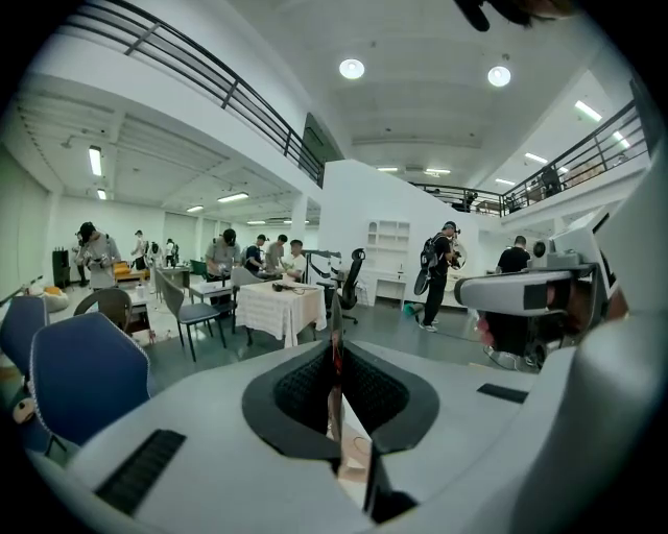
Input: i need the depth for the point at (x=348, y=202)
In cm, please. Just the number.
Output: 422.0
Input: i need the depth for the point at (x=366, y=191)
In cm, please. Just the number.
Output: 404.2
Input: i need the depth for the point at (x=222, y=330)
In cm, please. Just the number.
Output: 185.9
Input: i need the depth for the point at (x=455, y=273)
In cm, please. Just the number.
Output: 328.6
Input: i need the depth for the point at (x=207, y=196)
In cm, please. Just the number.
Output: 414.0
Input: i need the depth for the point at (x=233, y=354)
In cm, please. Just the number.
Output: 142.6
